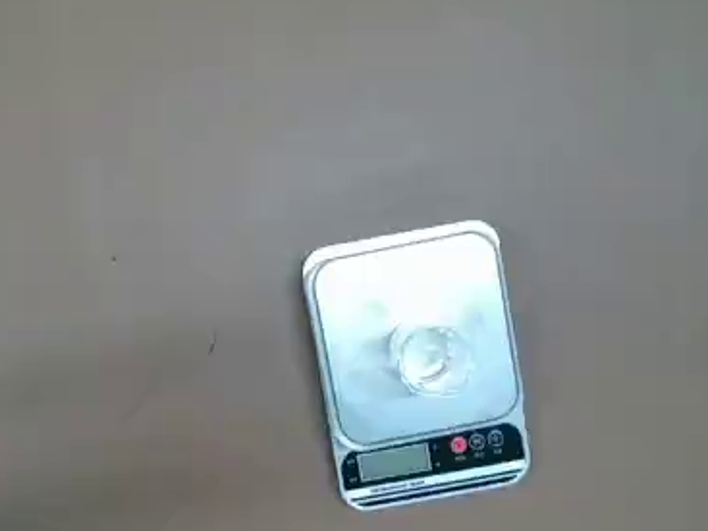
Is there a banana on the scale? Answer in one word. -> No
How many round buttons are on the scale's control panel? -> Three buttons
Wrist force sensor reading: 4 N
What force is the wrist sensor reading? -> The wrist force sensor reads 4 N.
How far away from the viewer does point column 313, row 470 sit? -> 57.6 cm
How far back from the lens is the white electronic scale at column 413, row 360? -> 55.7 cm
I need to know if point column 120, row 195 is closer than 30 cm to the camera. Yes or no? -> no
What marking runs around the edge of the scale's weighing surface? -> A thin dark line with rounded corners outlines the weighing surface.
